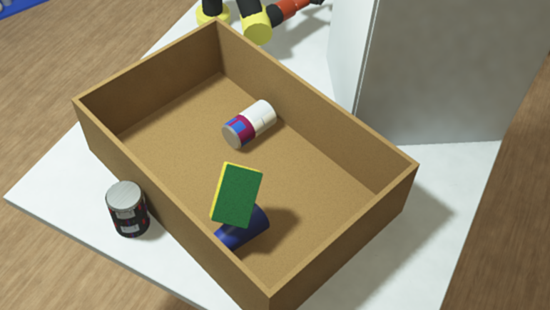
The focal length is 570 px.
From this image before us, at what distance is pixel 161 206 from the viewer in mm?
1113

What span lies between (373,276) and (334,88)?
506 mm

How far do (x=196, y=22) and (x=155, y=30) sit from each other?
134.4cm

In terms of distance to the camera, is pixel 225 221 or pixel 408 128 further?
pixel 408 128

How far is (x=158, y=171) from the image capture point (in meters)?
1.278

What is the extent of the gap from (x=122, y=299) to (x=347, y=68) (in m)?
1.215

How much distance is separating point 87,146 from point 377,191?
2.201 feet

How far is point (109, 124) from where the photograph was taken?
129.8cm

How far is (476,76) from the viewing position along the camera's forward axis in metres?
1.184

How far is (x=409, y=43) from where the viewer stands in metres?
1.096

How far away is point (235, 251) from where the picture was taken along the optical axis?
116.2cm

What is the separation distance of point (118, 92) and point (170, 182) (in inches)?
9.07

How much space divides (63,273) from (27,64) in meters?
1.152

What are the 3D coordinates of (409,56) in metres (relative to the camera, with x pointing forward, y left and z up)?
(1.123, -0.263, 0.193)

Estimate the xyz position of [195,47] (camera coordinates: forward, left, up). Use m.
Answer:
(1.355, 0.189, 0.256)

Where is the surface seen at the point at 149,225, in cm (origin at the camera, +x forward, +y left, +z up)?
(119.0, 26.3, -14.7)

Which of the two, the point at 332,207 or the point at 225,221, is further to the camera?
the point at 332,207

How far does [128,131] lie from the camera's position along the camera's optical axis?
1.348m

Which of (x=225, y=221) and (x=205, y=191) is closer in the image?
(x=225, y=221)

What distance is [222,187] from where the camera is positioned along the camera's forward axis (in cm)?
107.2

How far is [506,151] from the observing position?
96.17 inches
